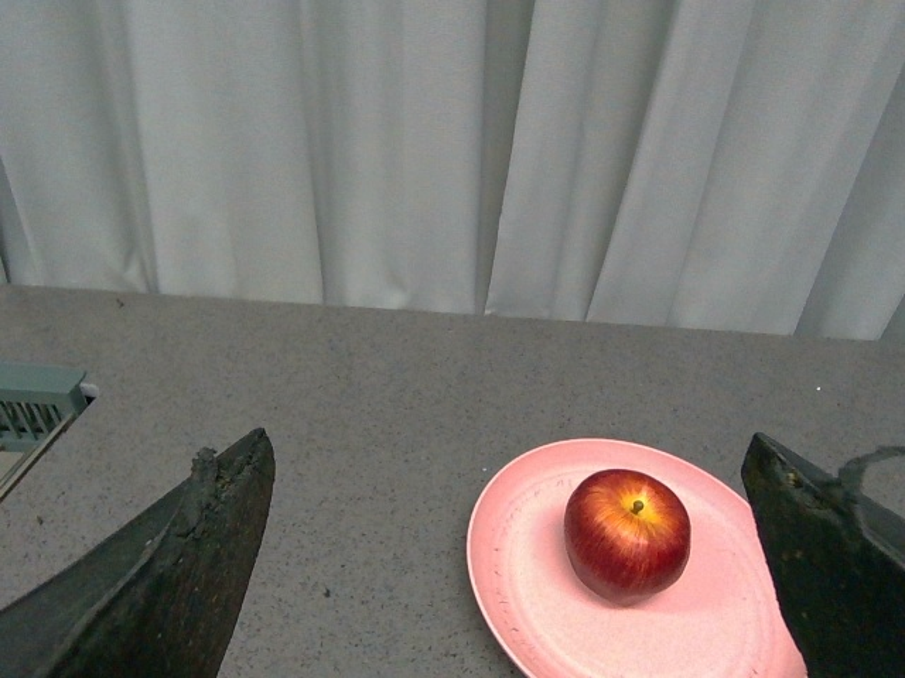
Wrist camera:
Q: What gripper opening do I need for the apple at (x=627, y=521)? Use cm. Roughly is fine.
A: 8
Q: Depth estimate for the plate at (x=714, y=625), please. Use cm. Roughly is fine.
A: 36
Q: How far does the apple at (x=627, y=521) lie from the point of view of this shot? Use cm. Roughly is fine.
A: 35
